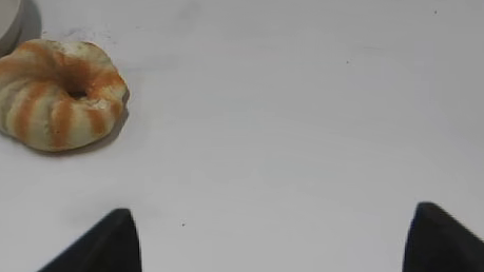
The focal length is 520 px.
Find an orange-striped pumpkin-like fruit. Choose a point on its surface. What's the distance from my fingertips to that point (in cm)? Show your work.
Where the fingertips would meet: at (276, 248), depth ≈ 12.1 cm
Orange-striped pumpkin-like fruit: at (52, 94), depth ≈ 40.0 cm
Ahead = object depth - fingertip depth = 40.0 - 12.1 = 27.9 cm
Right of the fingertips ≈ -17.5 cm
Down from the fingertips ≈ -6.1 cm
Distance = √(ahead² + right² + down²) = √(27.9² + (-17.5)² + (-6.1)²) = 33.5 cm
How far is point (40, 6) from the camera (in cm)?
53.1
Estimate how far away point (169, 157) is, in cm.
42.1
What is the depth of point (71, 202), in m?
0.395
